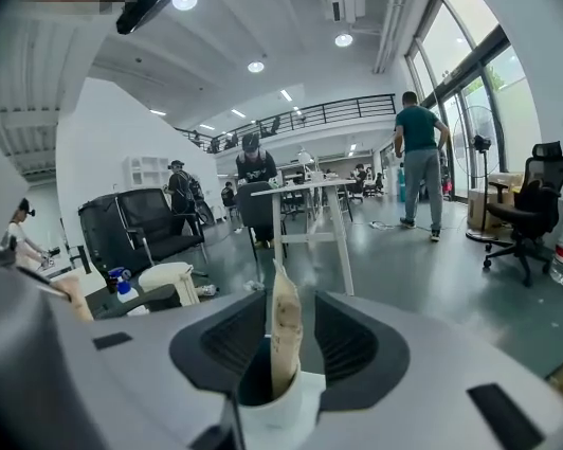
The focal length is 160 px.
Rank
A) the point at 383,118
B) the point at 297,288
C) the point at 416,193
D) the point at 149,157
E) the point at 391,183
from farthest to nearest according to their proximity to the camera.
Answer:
the point at 391,183 > the point at 383,118 > the point at 149,157 > the point at 416,193 > the point at 297,288

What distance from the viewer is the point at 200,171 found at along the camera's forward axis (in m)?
4.176

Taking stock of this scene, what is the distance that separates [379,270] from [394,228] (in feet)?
3.743

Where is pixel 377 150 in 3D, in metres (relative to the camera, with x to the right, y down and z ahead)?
(4.129, -3.206, 5.824)

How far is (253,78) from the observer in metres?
4.632

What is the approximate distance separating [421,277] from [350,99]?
5880mm

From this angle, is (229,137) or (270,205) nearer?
(270,205)

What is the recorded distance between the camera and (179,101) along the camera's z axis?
5115 mm

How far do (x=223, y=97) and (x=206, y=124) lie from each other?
5.571 ft

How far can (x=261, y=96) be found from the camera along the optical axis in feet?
17.561

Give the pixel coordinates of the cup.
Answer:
[274, 421]

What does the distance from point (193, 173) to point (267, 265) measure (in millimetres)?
3674

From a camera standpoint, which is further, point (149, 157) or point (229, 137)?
point (229, 137)

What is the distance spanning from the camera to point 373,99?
4014mm

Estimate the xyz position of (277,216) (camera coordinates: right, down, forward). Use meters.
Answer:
(-0.023, -0.051, 0.969)

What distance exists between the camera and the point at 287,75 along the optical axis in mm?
4462

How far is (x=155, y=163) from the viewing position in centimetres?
284.7

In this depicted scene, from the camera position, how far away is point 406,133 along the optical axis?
51.44 inches
